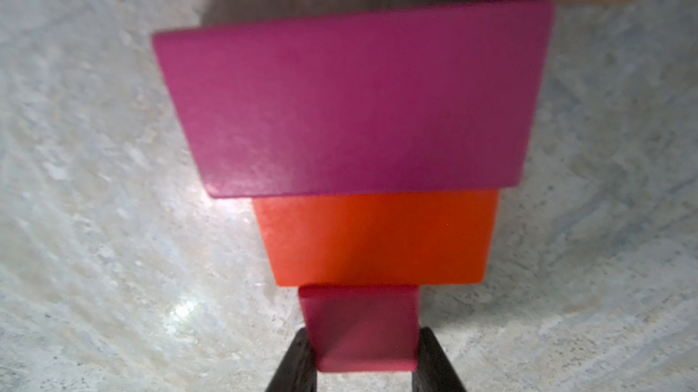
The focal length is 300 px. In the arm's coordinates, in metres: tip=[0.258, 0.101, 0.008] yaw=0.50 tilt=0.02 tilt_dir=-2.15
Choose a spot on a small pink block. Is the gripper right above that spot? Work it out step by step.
Small pink block: pixel (359, 330)
Spot straight below the gripper: (361, 366)
Offset right in the image ≈ -0.001 m
Offset up in the image ≈ 0.021 m
Image right, in the arm's axes = (cos(yaw), sin(yaw)) = (cos(0.50), sin(0.50)) = (0.878, 0.479)
Image up, in the arm's axes = (-sin(yaw), cos(yaw)) = (-0.479, 0.878)
Move = offset right × image right + offset up × image up = -0.001 × (0.878, 0.479) + 0.021 × (-0.479, 0.878) = (-0.011, 0.018) m
New position = tip + move = (0.258, 0.101) + (-0.011, 0.018) = (0.247, 0.119) m
Distance to move = √((-0.011)² + 0.018²) = 0.021 m
Lined up (within 0.02 m)? 0.021 ≥ 0.02, so no
